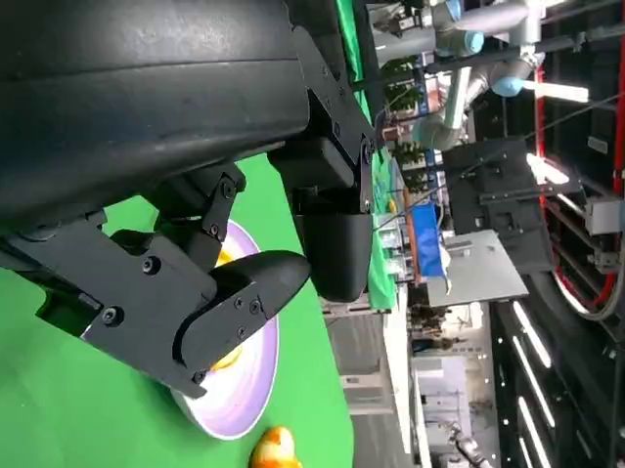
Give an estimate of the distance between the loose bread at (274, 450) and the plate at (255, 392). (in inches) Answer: approx 2.7in
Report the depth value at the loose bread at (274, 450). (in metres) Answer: Maybe 0.403m.
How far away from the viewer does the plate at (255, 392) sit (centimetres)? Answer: Approximately 39.5cm.
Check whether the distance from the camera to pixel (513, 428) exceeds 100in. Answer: yes
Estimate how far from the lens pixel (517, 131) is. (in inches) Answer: Roughly 250.2in from the viewpoint.
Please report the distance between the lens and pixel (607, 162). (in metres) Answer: 4.834m or so.
